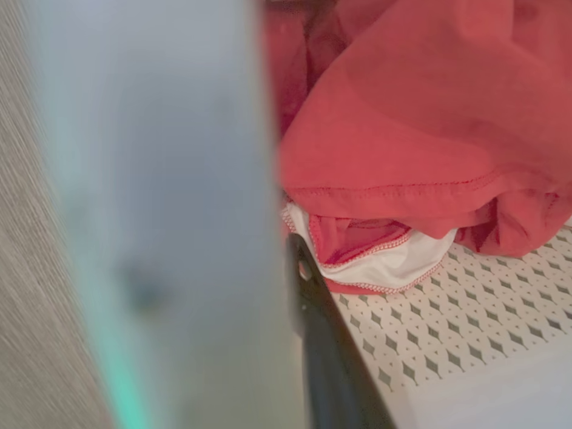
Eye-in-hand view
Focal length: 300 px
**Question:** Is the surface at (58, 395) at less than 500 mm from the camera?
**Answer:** yes

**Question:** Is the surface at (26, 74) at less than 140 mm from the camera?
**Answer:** no

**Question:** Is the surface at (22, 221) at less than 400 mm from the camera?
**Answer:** yes

